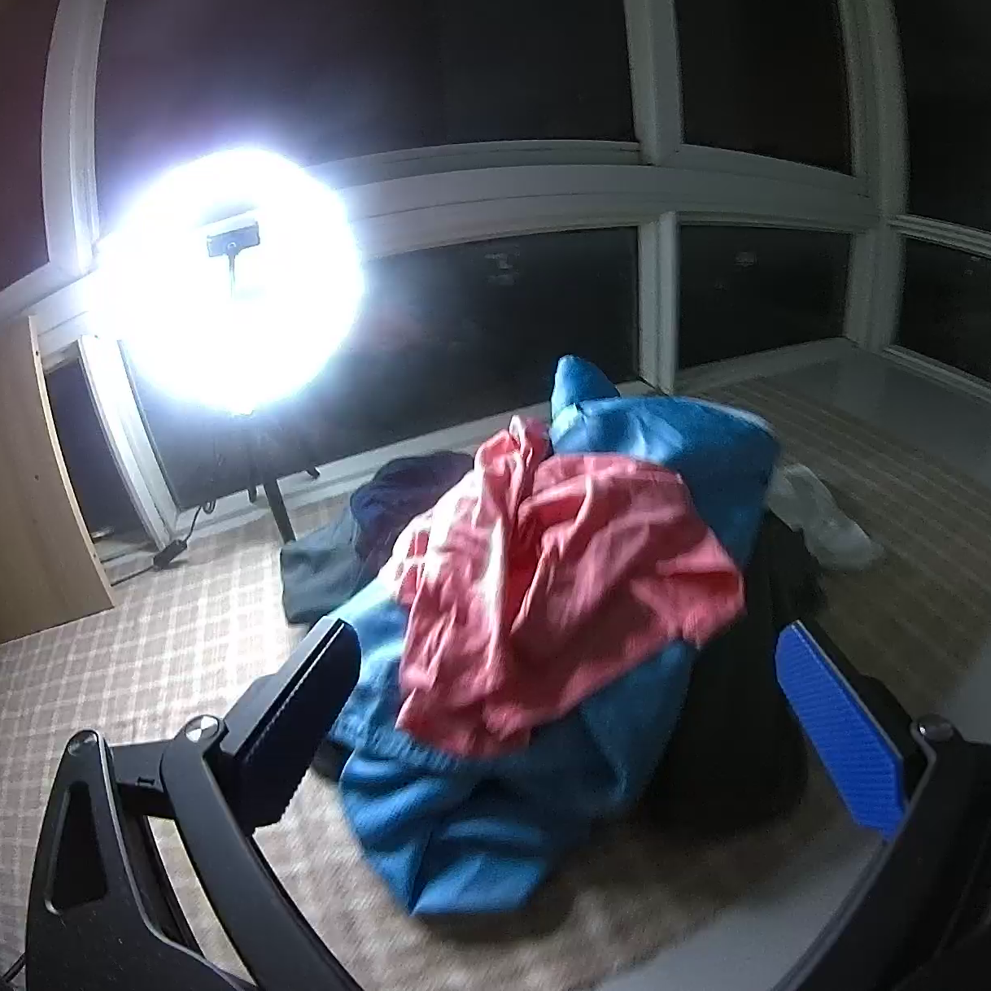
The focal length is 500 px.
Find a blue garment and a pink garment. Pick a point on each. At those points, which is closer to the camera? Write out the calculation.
Blue garment: pixel (458, 835), depth: about 24.2 cm
Pink garment: pixel (544, 578), depth: about 28.0 cm
Comparison: 24.2 < 28.0
Closer: blue garment
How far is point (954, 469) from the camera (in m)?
0.613
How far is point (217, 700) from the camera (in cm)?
35.7
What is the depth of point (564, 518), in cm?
31.1
